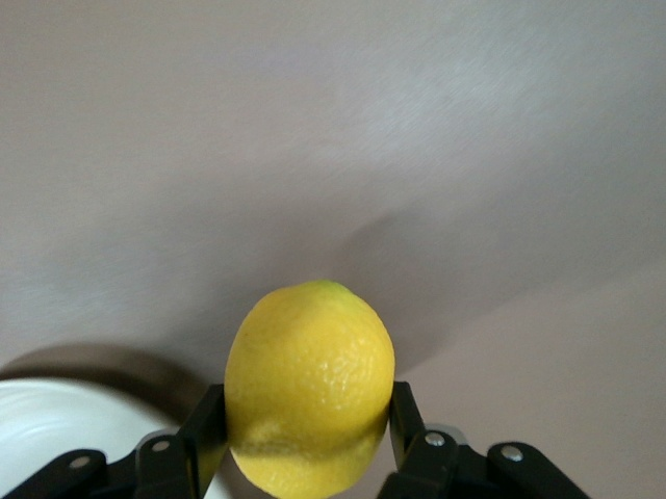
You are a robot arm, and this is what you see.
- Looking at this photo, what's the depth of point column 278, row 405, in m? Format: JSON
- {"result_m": 0.124}
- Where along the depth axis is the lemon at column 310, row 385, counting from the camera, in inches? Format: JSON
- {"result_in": 4.9}
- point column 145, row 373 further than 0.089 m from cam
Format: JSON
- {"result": true}
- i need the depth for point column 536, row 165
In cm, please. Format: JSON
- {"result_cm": 20.3}
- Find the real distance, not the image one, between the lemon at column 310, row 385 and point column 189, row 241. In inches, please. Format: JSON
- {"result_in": 4.7}
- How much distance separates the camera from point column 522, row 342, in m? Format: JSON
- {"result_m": 0.220}
